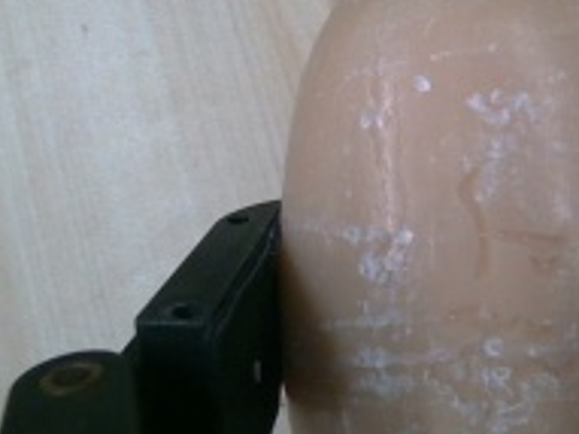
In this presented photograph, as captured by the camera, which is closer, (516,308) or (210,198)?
(516,308)

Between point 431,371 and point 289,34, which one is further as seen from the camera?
point 289,34

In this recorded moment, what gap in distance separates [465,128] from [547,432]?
0.033 meters

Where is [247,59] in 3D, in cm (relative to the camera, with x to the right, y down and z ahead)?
(-1.0, -4.2, 17.9)

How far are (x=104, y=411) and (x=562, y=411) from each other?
0.045 metres

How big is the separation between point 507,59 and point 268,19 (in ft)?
0.395

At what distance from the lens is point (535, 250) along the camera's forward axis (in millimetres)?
64

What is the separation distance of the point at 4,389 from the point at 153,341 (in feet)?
0.448

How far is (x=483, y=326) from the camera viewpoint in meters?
0.066

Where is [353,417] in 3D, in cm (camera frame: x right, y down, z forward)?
(0.7, 2.2, 7.4)

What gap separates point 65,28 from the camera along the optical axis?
0.617 feet

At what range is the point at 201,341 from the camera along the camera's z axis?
0.067 metres

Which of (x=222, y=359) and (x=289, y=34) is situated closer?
(x=222, y=359)

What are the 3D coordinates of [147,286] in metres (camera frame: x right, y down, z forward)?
(-0.036, 0.018, 0.182)

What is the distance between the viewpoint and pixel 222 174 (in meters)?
0.179

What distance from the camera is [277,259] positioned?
0.276ft

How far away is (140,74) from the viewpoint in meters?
0.184

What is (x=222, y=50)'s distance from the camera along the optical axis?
180mm

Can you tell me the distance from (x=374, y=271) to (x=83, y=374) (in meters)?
0.031

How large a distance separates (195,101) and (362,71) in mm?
113

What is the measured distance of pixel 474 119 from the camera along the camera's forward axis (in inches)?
2.62
